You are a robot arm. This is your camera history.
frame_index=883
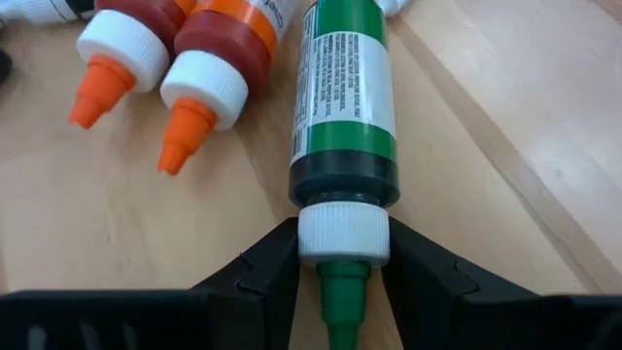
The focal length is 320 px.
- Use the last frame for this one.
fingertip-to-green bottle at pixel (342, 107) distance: 4 cm
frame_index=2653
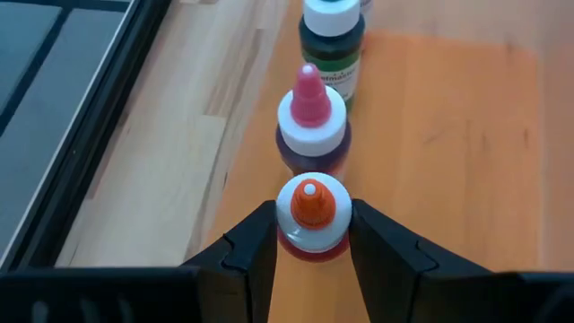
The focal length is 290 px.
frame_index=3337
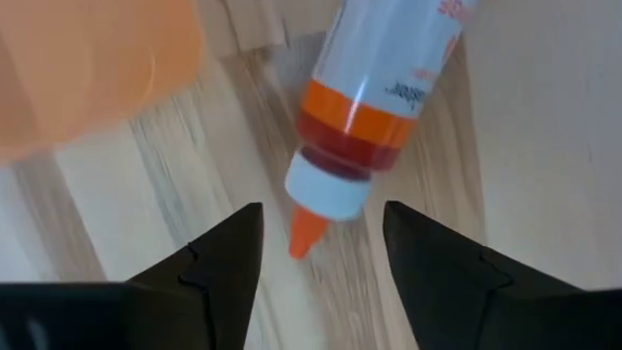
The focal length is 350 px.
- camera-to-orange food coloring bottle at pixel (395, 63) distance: 9 cm
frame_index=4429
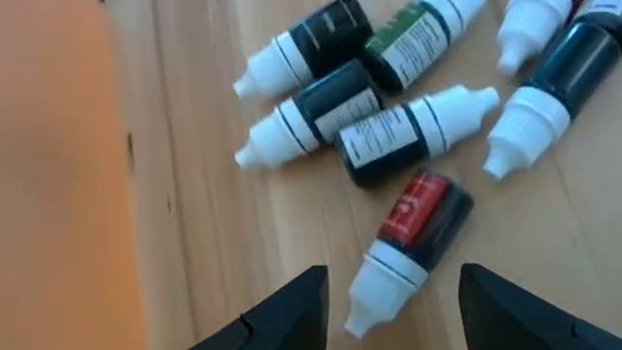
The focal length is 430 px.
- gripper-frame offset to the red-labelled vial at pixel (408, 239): right by 0 cm, up by 1 cm, forward by 1 cm
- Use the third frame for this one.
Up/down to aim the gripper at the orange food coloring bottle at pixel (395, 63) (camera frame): up
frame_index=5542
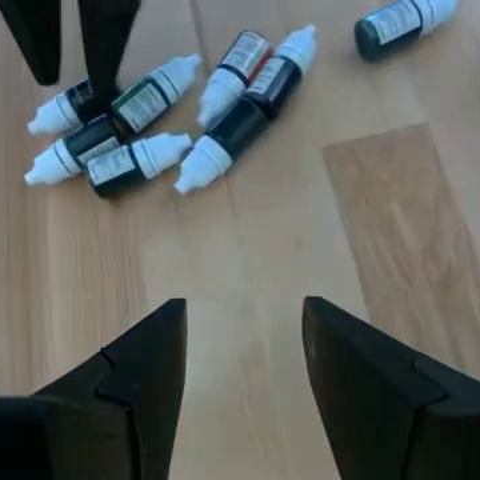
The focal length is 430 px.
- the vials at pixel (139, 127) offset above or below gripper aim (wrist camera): up by 4 cm
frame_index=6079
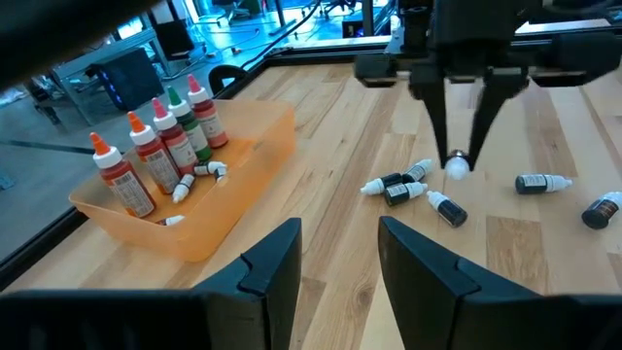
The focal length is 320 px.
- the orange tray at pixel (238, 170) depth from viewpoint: 36 cm
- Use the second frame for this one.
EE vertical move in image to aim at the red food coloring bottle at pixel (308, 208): up
